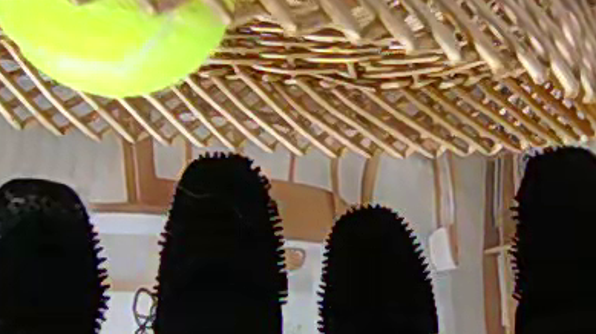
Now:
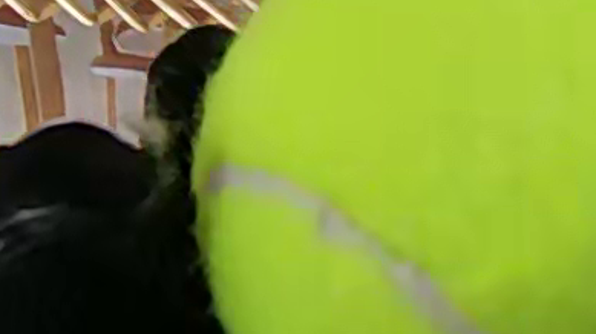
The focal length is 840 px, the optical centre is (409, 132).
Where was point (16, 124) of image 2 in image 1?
[116, 159]
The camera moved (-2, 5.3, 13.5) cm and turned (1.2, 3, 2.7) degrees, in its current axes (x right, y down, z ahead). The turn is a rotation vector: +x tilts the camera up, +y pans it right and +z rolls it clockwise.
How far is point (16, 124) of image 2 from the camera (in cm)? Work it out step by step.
Same point in image 1: (116, 159)
Lens distortion: small
Corrected for the turn = (116, 159) rotated by (-1.2, -3, -2.7) degrees = (67, 192)
Parallax in y = 192 - 124 = 68 px
Pixels from centre = 192 - 132 = 60 px
Depth = (focal length * move down - pixels from centre * move ahead) / parallax = (840 * 5.3 - 60 * 13.5) / 68 = (4452 - 810) / 68 = 3642 / 68 = 53.6 cm
